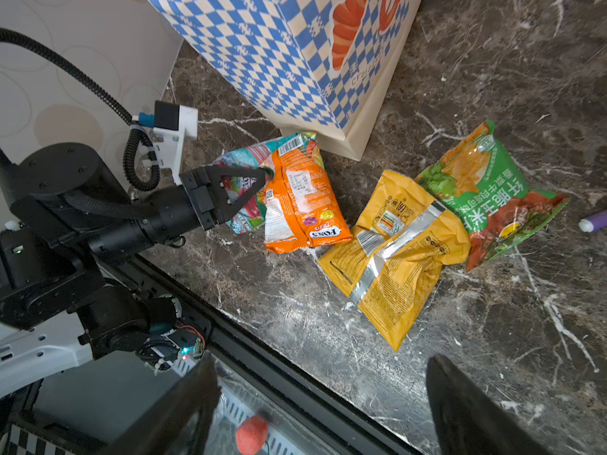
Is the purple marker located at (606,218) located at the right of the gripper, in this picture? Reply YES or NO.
YES

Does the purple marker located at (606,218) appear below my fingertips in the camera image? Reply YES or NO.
NO

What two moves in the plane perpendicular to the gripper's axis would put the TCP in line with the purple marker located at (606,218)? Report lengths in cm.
right: 32.1 centimetres / down: 3.5 centimetres

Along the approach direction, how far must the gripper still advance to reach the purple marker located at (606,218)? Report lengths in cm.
20.3 centimetres

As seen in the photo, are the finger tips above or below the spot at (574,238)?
below

